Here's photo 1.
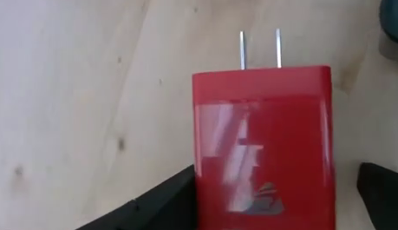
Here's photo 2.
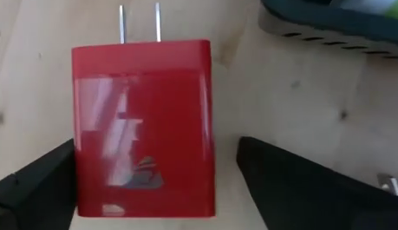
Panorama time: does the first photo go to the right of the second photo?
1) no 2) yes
1) no
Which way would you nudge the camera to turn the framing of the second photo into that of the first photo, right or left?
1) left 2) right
1) left
